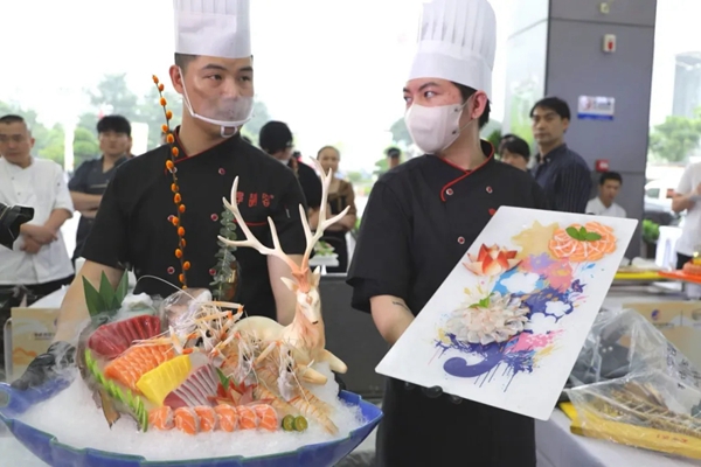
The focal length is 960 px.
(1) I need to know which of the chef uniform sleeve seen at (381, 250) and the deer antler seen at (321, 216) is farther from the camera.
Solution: the chef uniform sleeve
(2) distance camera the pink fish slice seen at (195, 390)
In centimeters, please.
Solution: 173.4 centimeters
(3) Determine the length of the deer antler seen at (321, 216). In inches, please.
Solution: 7.8 inches
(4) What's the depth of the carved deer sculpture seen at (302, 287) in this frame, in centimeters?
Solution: 181.4 centimeters
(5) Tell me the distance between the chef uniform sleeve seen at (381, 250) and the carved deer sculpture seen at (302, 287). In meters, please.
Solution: 0.568 meters
